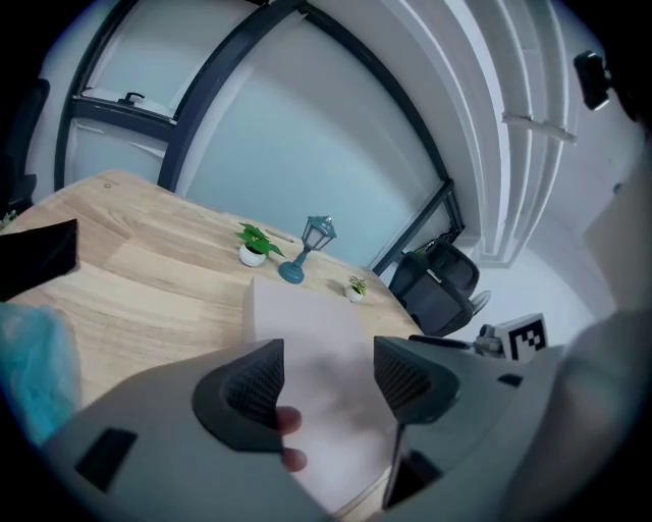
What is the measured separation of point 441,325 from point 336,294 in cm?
57.5

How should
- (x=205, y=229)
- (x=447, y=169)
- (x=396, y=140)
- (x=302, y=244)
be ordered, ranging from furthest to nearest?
(x=447, y=169)
(x=396, y=140)
(x=302, y=244)
(x=205, y=229)

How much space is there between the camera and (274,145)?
2.106 ft

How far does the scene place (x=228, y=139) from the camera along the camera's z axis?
54.5cm

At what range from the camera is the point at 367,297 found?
1.990ft

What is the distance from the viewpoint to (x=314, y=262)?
0.568 meters

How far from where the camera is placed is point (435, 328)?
63.6cm

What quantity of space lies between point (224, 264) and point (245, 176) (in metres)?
0.628

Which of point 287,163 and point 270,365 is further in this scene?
point 287,163

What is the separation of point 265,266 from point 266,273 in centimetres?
2.8

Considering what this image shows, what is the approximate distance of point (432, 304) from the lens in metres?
0.666

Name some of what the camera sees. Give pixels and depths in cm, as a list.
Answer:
- folder (315, 337): 21.8 cm

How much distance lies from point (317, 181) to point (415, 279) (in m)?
0.776

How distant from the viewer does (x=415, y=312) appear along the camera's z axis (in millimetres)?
751

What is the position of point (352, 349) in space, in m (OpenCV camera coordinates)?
(0.044, 0.153, 0.243)

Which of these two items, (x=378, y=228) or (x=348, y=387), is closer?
(x=348, y=387)

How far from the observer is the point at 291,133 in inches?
24.87

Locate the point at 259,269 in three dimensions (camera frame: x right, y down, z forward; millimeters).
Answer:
(-165, 21, 354)
